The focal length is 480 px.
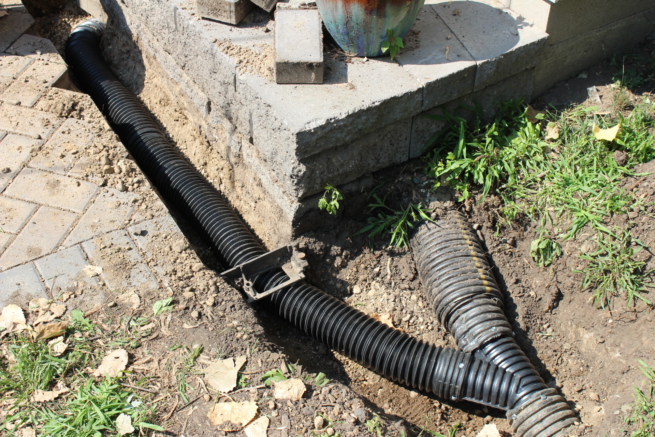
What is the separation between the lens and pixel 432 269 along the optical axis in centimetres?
329

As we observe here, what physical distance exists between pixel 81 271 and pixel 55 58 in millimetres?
2763

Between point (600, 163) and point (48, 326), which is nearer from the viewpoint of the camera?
point (48, 326)

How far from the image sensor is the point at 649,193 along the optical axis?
304 cm

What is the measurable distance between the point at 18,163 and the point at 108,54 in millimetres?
2258

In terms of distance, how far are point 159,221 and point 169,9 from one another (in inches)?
74.6

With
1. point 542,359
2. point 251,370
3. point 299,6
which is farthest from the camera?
point 299,6

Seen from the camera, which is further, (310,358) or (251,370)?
(310,358)

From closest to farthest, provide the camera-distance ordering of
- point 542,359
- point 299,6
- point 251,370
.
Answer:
point 251,370, point 542,359, point 299,6

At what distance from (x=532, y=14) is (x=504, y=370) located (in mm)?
2552

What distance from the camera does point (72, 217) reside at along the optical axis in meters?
3.28

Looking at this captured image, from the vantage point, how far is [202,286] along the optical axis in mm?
2967

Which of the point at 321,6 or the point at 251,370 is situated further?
the point at 321,6

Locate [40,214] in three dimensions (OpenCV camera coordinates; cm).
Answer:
(-197, -3, 329)

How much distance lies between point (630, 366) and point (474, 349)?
2.82 feet

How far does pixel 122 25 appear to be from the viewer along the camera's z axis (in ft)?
16.9

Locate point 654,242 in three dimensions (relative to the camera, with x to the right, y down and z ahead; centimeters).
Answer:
(198, 15, 291)

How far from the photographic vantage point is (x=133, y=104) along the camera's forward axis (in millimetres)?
4492

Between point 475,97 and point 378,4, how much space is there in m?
1.04

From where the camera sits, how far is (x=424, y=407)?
3053mm

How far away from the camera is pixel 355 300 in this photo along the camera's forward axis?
11.5 ft

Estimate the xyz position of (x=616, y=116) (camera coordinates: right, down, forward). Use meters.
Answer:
(2.11, -0.75, 3.50)

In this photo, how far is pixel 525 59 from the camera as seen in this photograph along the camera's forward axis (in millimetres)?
3465
